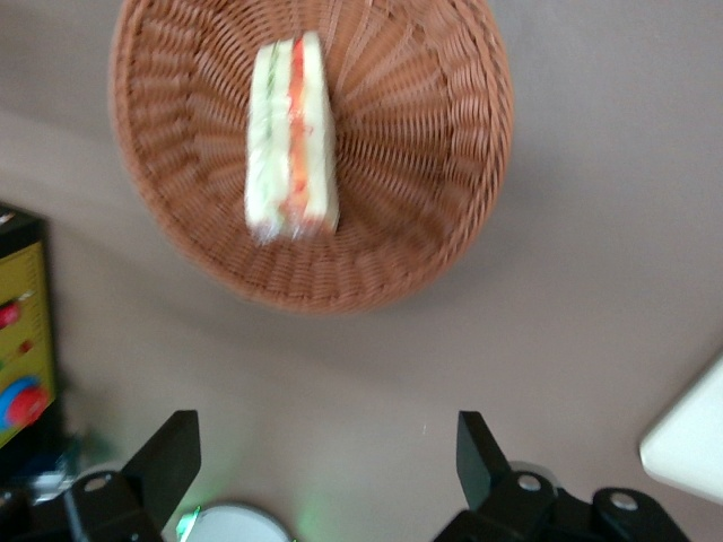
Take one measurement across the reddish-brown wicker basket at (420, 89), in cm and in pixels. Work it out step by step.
Actual size ≈ 29.3 cm
Opposite edges: (124, 156), (507, 156)
Size in the image = 507 - 124 = 383 px
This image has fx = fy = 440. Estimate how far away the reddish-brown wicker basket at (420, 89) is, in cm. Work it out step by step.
Distance = focal length · actual size / size in the image = 440 · 29.3 / 383 = 33.7 cm
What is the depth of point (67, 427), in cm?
60.4
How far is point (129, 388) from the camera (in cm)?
55.0
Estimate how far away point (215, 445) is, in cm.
57.0
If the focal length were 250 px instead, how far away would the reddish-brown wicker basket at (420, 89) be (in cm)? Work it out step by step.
Distance = focal length · actual size / size in the image = 250 · 29.3 / 383 = 19.1 cm
